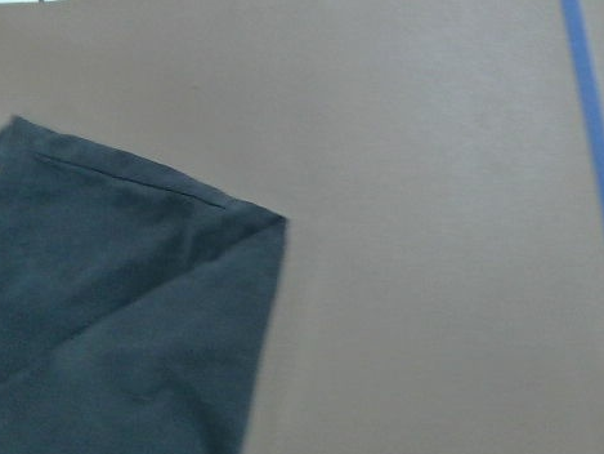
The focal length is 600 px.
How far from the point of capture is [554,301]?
276 millimetres

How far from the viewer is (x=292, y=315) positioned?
0.299 meters

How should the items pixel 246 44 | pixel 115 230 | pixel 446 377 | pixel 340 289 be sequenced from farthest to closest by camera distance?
pixel 246 44 > pixel 115 230 > pixel 340 289 > pixel 446 377

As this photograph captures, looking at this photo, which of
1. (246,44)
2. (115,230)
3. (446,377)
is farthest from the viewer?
(246,44)

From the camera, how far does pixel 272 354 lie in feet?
0.969

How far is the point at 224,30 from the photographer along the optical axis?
1.181 ft

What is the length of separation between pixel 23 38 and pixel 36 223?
0.128 meters

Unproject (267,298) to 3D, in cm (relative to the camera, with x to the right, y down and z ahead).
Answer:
(-1.7, 3.6, 29.8)

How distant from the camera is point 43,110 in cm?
36.6

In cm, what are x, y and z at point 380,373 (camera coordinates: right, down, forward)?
(3.7, 6.9, 28.1)

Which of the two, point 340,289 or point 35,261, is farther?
point 35,261

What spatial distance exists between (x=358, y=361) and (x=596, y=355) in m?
0.110

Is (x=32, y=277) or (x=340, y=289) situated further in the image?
(x=32, y=277)

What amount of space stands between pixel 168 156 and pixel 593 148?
229 millimetres

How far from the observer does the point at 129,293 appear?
31.3cm

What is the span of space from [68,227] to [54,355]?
6.9 cm

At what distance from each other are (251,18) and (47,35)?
131mm

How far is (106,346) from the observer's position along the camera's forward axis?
298 millimetres

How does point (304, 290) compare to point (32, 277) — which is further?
point (32, 277)

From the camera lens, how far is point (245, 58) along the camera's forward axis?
35.1cm

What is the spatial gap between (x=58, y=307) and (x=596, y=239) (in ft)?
0.907

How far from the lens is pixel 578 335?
26.9cm

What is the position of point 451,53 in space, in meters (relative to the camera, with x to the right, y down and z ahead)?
(0.083, -0.097, 0.327)
